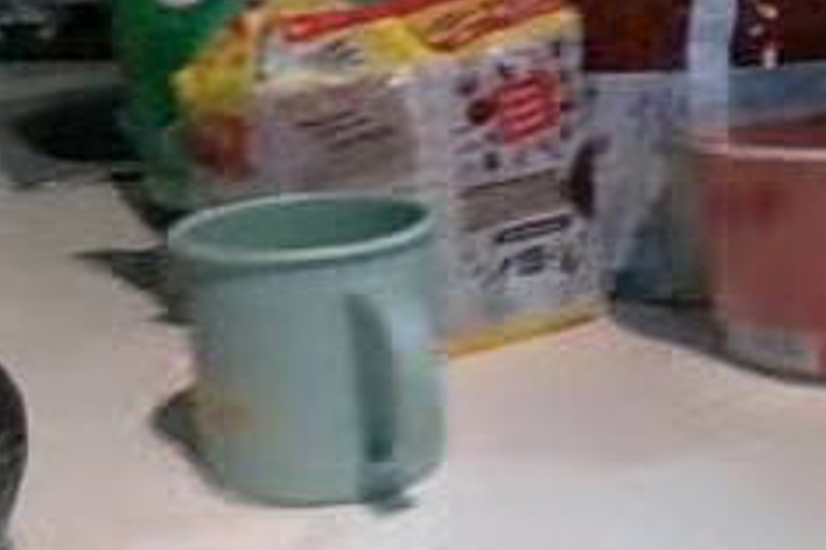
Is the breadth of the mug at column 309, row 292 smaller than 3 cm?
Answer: No
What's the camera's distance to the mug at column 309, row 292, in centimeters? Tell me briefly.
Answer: About 40.3 cm from the camera.
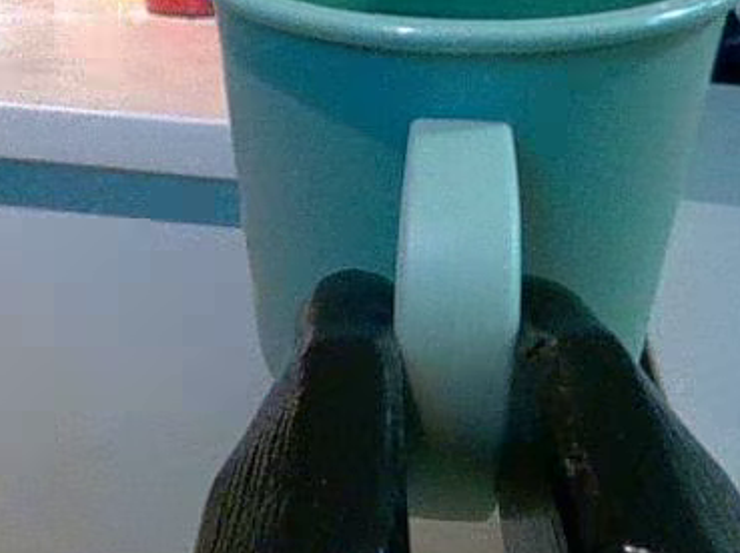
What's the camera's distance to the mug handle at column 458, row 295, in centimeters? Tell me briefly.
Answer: About 7.8 cm from the camera.
